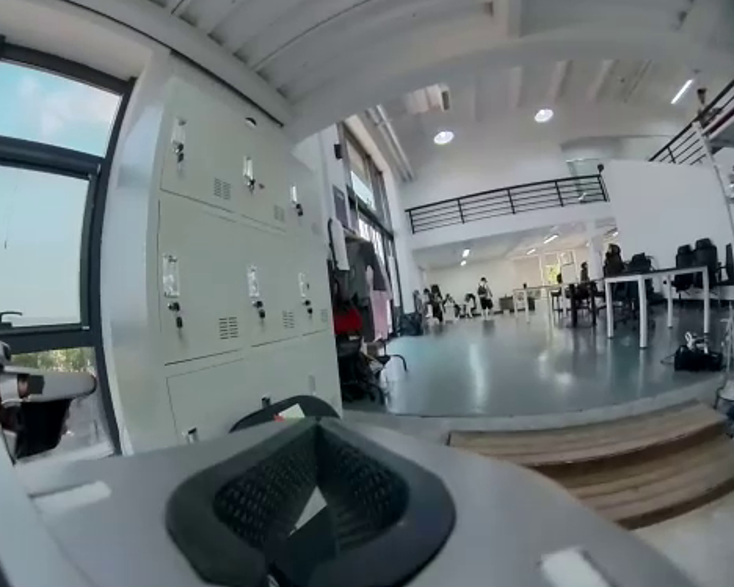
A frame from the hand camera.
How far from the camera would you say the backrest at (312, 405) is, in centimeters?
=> 70.3 cm
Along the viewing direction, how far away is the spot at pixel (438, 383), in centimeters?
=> 211.0 cm
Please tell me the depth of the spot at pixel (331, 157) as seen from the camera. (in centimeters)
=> 267.0 cm
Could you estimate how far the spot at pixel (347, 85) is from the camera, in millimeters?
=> 1544 mm
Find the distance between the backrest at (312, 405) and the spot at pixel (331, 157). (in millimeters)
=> 2835 mm
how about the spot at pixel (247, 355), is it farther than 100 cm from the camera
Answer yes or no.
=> no
